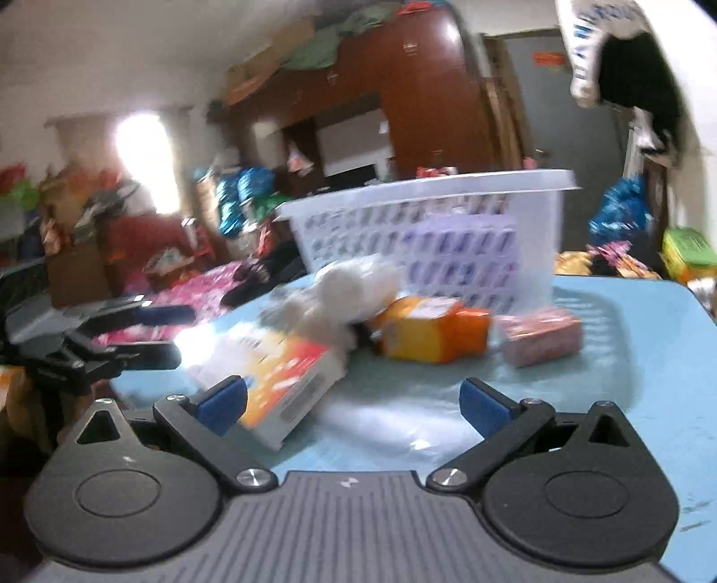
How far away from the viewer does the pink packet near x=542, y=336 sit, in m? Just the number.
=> 0.22
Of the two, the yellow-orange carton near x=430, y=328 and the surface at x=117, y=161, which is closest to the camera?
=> yellow-orange carton near x=430, y=328
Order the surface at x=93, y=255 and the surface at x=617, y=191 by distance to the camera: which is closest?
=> surface at x=617, y=191
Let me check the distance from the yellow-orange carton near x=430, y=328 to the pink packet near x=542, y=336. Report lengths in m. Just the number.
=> 0.09
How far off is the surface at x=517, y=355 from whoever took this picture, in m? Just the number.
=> 0.22
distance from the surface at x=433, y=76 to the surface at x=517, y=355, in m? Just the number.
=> 2.56
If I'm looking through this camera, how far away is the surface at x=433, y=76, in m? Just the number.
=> 2.05
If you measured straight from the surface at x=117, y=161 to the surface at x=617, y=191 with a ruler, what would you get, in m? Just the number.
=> 4.08
